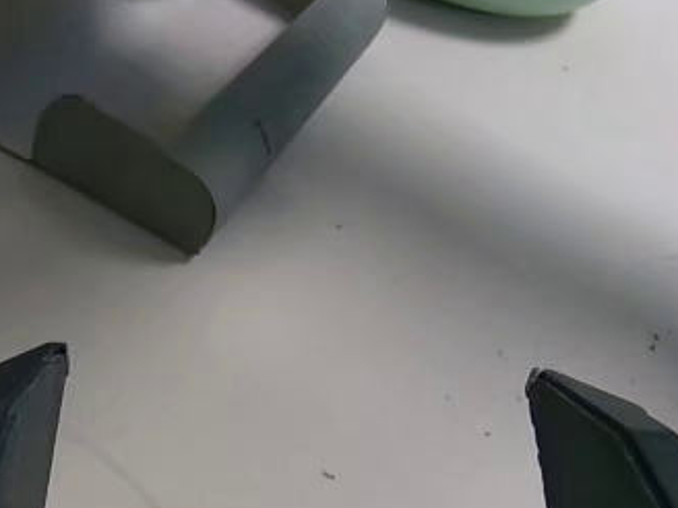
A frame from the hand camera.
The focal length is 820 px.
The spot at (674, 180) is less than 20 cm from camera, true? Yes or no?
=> no
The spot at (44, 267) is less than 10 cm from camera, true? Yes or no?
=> no
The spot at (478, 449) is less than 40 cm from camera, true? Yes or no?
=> yes
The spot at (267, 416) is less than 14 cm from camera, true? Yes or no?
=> no
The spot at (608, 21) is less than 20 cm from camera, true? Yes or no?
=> no
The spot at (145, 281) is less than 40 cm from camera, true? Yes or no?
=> yes
